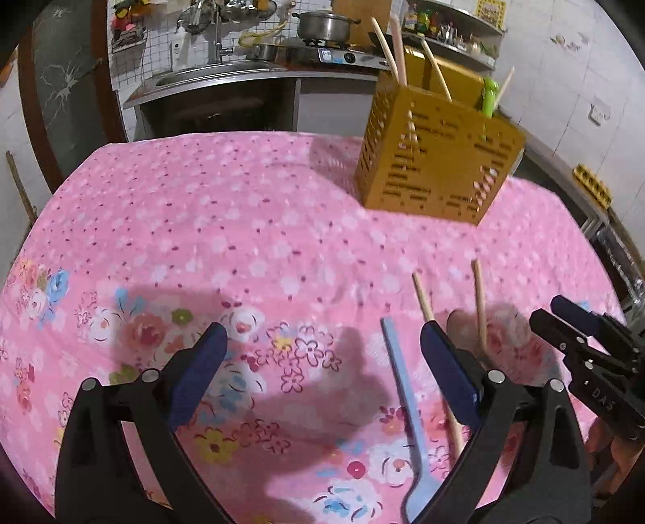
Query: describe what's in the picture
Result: A kitchen seen from between dark gripper jaws, with a pink floral tablecloth, a mustard basket of utensils, a few long utensils lying on the cloth, and a sink and stove behind.
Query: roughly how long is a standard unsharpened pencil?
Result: about 19 cm
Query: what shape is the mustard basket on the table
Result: It's a rectangular box with an open top and slotted sides.
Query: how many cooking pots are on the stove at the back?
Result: just one
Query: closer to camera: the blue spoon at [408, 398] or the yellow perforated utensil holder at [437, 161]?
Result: That's the blue spoon.
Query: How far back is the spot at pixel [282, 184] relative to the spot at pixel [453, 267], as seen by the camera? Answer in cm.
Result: About 4.4 cm.
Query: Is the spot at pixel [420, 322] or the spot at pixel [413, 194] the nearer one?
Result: That would be the spot at pixel [420, 322].
